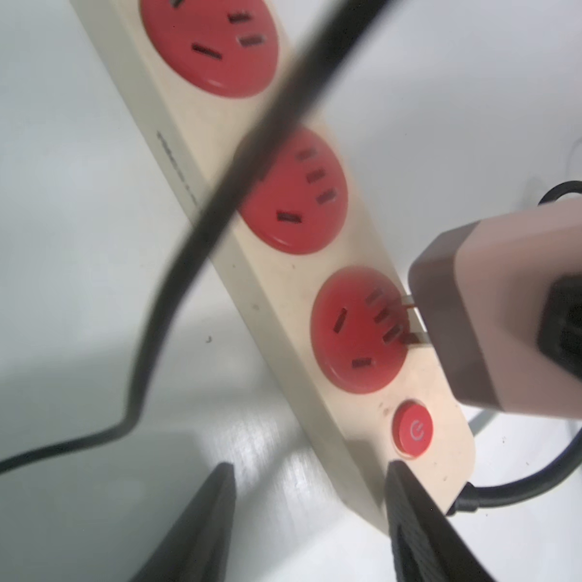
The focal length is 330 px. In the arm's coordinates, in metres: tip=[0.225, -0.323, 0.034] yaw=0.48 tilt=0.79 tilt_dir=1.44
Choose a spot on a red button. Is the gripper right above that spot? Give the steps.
Red button: pixel (412, 417)
Spot straight below the gripper: (280, 453)
Gap right in the picture ≈ 0.031 m
Gap up in the picture ≈ 0.013 m
Picture right, in the arm's axes = (cos(yaw), sin(yaw)) = (cos(0.48), sin(0.48)) = (0.887, 0.462)
Picture up, in the arm's axes = (-sin(yaw), cos(yaw)) = (-0.462, 0.887)
Move = gap right · picture right + gap up · picture up = 0.031 · (0.887, 0.462) + 0.013 · (-0.462, 0.887) = (0.021, 0.026) m
New position = tip + move = (0.225, -0.323) + (0.021, 0.026) = (0.246, -0.297) m
Distance to move = √(0.021² + 0.026²) = 0.033 m
Lined up (within 0.02 m)? 0.033 ≥ 0.02, so no
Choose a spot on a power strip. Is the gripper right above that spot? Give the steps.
Power strip: pixel (195, 104)
Spot straight below the gripper: (280, 453)
Gap right in the picture ≈ -0.038 m
Gap up in the picture ≈ 0.092 m
Picture right, in the arm's axes = (cos(yaw), sin(yaw)) = (cos(0.48), sin(0.48)) = (0.887, 0.462)
Picture up, in the arm's axes = (-sin(yaw), cos(yaw)) = (-0.462, 0.887)
Move = gap right · picture right + gap up · picture up = -0.038 · (0.887, 0.462) + 0.092 · (-0.462, 0.887) = (-0.076, 0.064) m
New position = tip + move = (0.225, -0.323) + (-0.076, 0.064) = (0.149, -0.259) m
Distance to move = √((-0.076)² + 0.064²) = 0.099 m
Lined up (within 0.02 m)? 0.099 ≥ 0.02, so no
